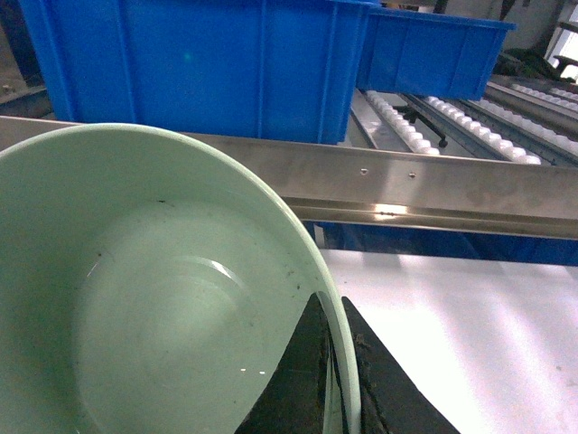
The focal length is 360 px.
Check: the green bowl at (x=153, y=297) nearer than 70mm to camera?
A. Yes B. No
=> B. No
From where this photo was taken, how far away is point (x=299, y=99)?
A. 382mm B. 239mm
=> A. 382mm
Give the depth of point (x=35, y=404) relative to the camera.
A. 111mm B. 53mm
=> A. 111mm
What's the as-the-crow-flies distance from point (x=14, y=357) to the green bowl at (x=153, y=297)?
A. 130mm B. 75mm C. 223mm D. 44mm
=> D. 44mm
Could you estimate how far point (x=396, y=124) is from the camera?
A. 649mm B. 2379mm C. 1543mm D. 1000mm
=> A. 649mm
